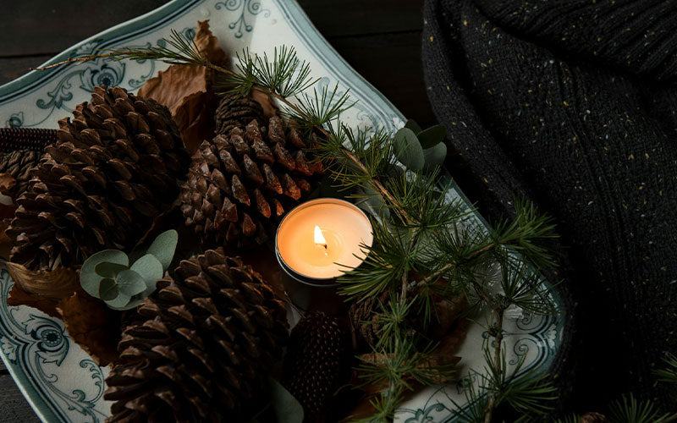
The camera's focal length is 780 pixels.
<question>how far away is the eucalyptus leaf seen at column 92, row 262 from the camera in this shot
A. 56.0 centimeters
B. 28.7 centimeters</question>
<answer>B</answer>
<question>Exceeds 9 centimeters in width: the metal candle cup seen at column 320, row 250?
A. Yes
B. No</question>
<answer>B</answer>
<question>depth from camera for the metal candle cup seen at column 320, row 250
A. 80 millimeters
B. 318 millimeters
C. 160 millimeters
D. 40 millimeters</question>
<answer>B</answer>
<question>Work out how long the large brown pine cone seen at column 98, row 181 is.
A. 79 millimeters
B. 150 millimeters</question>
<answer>A</answer>
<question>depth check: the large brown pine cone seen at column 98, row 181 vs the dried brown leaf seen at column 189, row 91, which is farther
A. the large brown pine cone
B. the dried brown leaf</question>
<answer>B</answer>
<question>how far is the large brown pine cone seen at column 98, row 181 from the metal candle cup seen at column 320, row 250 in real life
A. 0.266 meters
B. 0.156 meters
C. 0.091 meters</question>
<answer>C</answer>
